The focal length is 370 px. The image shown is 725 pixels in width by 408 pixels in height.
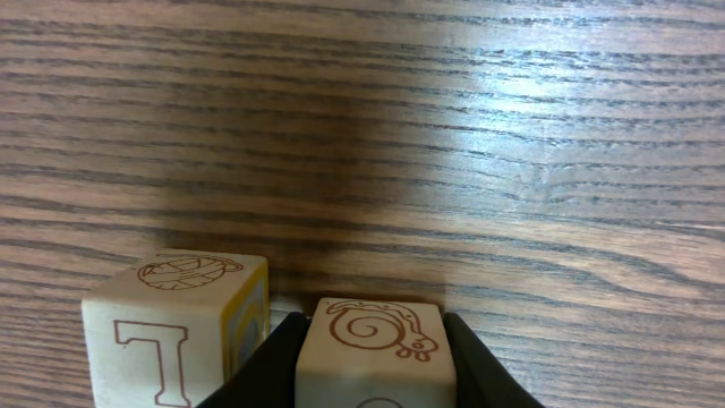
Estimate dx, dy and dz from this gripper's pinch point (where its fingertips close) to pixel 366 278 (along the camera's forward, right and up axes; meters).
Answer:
(0.005, 0.002, 0.014)

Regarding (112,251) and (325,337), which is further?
(112,251)

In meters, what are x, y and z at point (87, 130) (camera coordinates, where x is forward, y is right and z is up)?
(0.099, -0.075, 0.020)

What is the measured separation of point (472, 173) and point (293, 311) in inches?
2.44

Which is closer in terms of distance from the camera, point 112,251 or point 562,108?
point 562,108

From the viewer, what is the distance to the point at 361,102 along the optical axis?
9.0 cm

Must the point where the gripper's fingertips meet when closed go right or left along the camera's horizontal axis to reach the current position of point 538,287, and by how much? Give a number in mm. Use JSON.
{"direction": "right", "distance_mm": 47}

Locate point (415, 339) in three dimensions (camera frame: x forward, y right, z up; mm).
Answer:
(79, 11, -29)

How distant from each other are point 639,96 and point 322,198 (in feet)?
0.259

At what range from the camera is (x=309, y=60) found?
0.291 ft

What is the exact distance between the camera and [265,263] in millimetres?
100

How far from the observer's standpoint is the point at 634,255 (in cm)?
9.3

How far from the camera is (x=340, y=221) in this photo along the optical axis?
0.098 m

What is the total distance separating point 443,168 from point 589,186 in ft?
0.118

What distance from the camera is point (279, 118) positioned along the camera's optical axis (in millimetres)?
93

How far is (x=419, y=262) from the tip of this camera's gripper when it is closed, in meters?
0.024

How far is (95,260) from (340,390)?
8.6cm

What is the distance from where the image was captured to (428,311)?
0.305ft

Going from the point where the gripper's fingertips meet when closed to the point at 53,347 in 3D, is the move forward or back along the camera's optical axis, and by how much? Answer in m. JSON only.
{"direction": "forward", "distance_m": 0.021}

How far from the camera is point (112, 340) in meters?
0.077

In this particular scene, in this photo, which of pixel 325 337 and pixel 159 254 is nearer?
pixel 325 337

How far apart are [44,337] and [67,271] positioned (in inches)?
1.03

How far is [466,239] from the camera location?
0.096 meters

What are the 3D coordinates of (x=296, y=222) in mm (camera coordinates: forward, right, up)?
(99, -18, -5)

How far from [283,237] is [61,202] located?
0.066m
